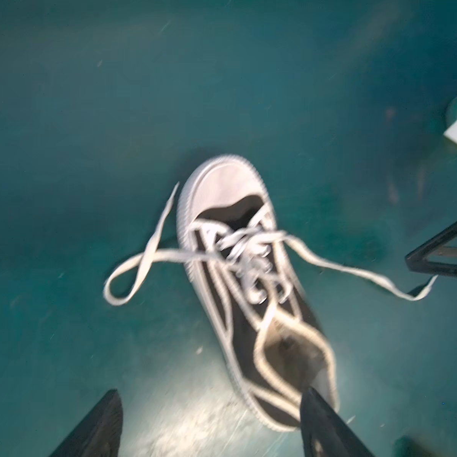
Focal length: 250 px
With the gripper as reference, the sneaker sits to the right.
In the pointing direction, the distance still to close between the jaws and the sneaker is 136 millimetres.
